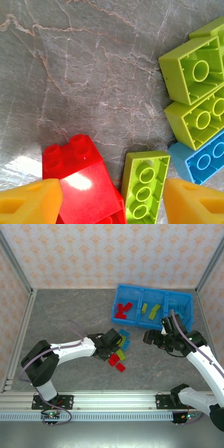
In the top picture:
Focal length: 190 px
If the gripper were to line up with the green brick at pixel (144, 189), would it shift left or right?
Answer: right
Is the blue brick at pixel (214, 150) on the gripper's right or left side?
Answer: right
End effector frame, image vertical: up or down toward the green brick at pixel (144, 189)?
Answer: down
I need the approach-axis distance from the fingertips to the green brick at pixel (144, 189). In cm, please. No need to be exact. Digits only.
Answer: 4
From the tips of the fingers, how far forward along the approach axis is the blue brick at pixel (214, 150) (cm)? No need to be exact. Digits only.
Answer: 5
